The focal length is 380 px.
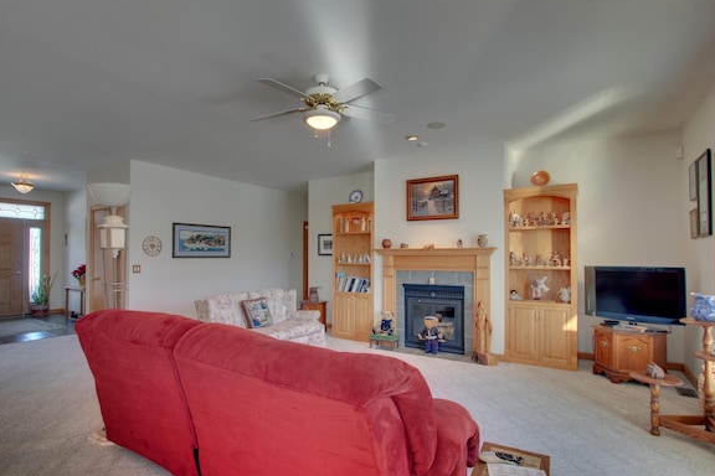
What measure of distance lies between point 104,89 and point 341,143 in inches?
97.8

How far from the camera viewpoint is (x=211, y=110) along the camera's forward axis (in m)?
3.69

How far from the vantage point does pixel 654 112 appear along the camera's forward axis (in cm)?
386

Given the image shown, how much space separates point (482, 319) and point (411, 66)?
123 inches

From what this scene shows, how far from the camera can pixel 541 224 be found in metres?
4.74

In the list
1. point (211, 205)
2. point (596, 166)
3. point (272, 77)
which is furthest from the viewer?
point (211, 205)

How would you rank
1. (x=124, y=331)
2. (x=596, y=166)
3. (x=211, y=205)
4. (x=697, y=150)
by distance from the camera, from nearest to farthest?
(x=124, y=331) → (x=697, y=150) → (x=596, y=166) → (x=211, y=205)

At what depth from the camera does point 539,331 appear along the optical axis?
4518 millimetres

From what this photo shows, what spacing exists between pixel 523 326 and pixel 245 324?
3.34m

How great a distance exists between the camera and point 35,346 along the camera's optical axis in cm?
520

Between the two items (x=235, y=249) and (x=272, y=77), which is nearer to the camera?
(x=272, y=77)

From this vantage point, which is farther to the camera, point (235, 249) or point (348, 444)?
point (235, 249)

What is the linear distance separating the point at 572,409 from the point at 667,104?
2958 mm

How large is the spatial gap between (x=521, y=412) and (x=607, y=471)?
2.81ft

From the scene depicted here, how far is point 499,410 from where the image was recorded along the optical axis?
10.3ft

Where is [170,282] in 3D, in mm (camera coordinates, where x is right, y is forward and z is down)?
(-2949, 5904, 700)

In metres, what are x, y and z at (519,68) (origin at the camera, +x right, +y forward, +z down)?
(1.21, 2.92, -1.27)

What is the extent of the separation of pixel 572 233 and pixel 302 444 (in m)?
4.16

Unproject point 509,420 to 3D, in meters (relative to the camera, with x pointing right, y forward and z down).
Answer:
(1.18, 2.96, 1.43)

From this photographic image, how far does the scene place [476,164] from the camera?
4.93 m

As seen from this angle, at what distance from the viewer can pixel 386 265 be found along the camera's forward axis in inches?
214

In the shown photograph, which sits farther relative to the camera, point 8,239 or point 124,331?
point 8,239

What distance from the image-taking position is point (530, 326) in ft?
15.0
